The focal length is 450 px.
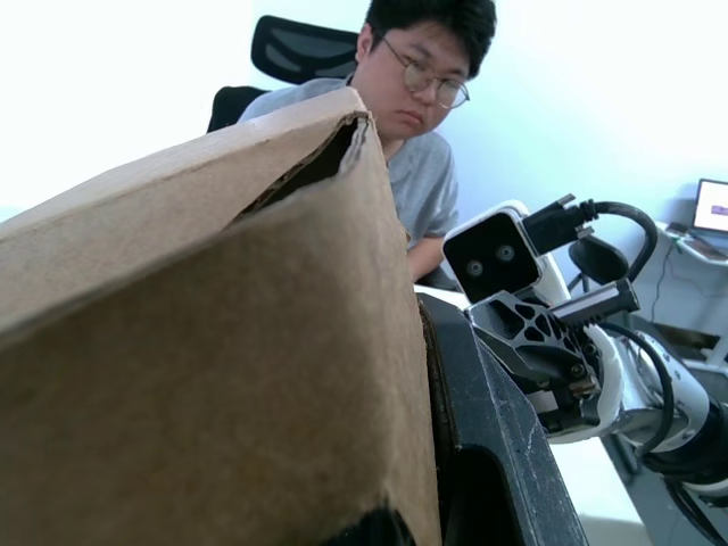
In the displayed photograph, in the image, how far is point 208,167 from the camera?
79 millimetres

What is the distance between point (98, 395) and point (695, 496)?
0.384m

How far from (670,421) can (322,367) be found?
28.3cm

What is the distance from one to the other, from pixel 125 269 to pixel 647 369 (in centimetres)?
29.0

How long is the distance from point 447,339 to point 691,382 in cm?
28.2

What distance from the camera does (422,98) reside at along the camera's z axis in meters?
0.732

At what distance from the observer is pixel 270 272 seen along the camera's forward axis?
0.169 ft

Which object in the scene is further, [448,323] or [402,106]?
[402,106]

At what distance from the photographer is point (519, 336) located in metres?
0.156

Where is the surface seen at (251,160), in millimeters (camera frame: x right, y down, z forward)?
(-19, -19, 74)

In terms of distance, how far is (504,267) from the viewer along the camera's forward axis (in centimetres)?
22.2

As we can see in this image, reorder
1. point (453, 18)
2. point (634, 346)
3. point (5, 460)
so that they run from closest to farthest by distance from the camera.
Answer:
1. point (5, 460)
2. point (634, 346)
3. point (453, 18)

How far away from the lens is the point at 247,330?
5.1cm

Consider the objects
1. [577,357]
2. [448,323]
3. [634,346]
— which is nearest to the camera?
[448,323]

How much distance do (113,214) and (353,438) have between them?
0.187 ft

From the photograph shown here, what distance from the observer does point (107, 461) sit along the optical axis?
50 mm

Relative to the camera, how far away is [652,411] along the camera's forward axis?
9.85 inches

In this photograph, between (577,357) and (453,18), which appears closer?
(577,357)

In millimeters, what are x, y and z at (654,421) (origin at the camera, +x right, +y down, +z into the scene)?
(168, 87, 257)

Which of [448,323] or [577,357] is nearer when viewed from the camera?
[448,323]

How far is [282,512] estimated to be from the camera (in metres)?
0.051

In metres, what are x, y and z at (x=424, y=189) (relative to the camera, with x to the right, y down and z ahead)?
(0.118, -0.166, 0.895)

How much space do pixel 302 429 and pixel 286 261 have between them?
0.064 ft
